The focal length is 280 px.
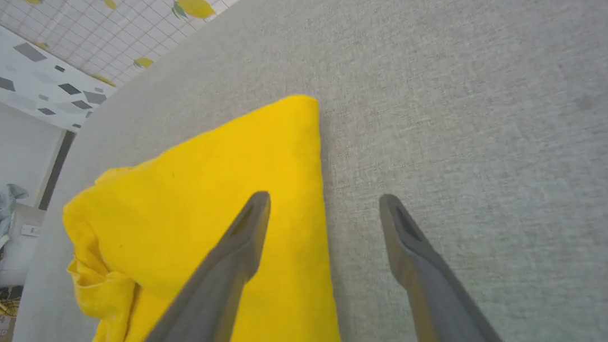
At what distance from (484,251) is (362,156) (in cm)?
7.0

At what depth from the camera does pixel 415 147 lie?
0.437 ft

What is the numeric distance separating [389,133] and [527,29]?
0.261 ft

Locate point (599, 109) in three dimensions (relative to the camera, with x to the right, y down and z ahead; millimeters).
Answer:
(114, -24, 99)

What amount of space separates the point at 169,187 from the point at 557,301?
0.20m

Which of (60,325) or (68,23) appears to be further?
(68,23)

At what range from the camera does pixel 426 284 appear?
0.220 ft

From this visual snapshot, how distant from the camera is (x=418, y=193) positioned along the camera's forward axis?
126 millimetres

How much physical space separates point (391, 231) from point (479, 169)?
0.188 ft

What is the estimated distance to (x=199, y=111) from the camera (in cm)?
25.3

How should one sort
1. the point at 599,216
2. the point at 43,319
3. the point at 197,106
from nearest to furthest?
the point at 599,216 < the point at 197,106 < the point at 43,319

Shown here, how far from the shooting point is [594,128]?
98 mm

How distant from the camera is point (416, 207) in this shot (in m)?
0.12

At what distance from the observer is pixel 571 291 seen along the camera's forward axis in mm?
89

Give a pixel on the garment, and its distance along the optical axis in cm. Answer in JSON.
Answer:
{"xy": [208, 198], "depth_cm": 16.8}

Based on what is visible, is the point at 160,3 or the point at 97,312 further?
the point at 160,3

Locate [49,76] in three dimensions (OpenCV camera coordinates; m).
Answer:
(-1.000, -0.371, 1.093)

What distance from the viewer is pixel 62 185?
0.42m
